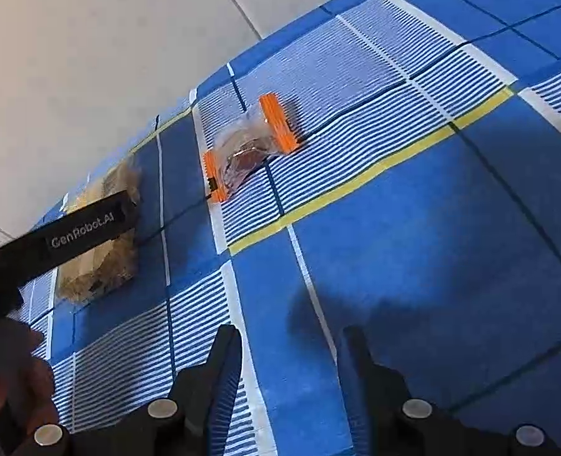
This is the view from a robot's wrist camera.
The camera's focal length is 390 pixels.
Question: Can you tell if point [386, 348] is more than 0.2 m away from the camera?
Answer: no

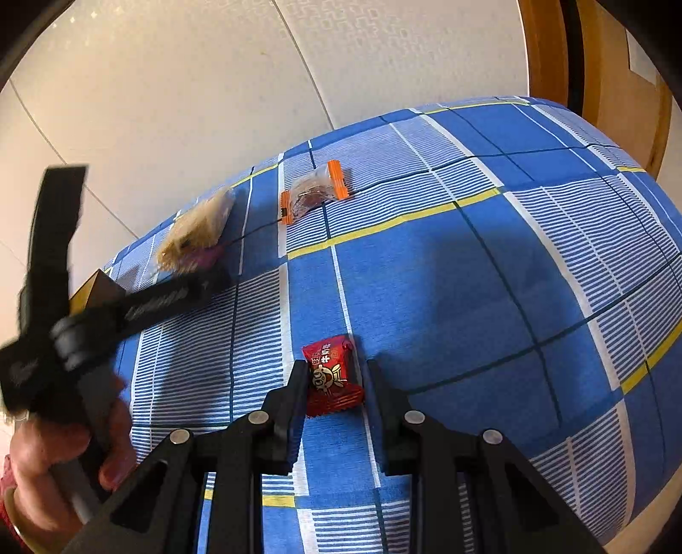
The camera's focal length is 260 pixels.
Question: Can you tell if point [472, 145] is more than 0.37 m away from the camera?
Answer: no

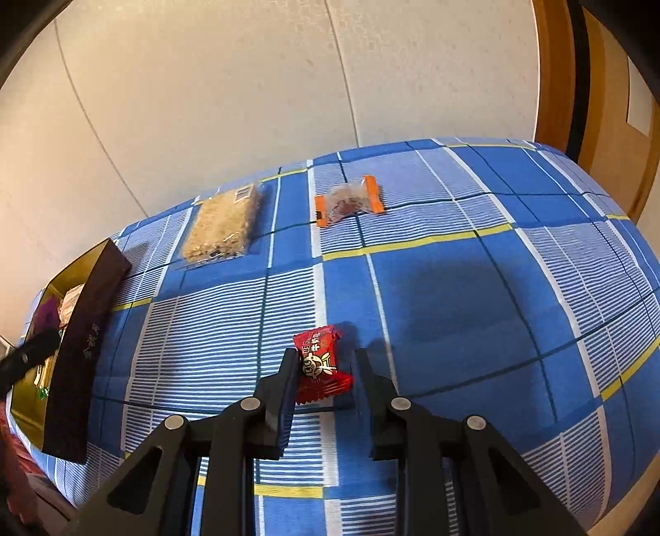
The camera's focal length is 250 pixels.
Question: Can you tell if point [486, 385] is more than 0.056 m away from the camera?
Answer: yes

